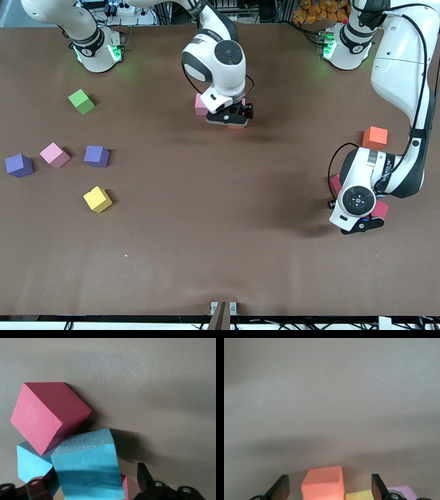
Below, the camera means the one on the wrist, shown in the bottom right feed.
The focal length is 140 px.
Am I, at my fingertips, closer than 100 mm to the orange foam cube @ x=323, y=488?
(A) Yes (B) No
A
